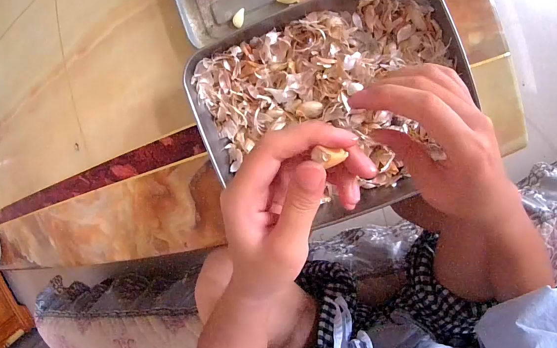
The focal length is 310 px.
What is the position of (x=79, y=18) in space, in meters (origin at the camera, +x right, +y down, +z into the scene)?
(-0.268, -0.200, 0.302)

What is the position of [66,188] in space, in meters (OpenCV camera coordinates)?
(-0.319, 0.030, 0.378)

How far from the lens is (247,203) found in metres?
0.15

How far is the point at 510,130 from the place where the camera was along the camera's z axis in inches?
10.75

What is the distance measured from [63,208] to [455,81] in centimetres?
51.1

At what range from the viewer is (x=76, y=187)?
1.221ft

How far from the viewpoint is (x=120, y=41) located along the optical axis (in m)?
0.30

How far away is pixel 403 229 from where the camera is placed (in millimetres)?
604

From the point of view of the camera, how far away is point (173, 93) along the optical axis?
0.31 meters

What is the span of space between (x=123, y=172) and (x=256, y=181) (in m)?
0.27

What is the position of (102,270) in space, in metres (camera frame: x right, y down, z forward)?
(-0.637, 0.367, 0.940)

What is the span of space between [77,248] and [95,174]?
14.8 cm

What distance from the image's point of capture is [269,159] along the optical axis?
0.14 metres

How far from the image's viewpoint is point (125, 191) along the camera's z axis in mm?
353

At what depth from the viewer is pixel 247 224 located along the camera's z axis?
157 millimetres

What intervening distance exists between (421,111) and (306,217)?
7.5cm

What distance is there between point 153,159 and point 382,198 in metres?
0.26

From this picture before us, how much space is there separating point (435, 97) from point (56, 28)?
0.47 meters
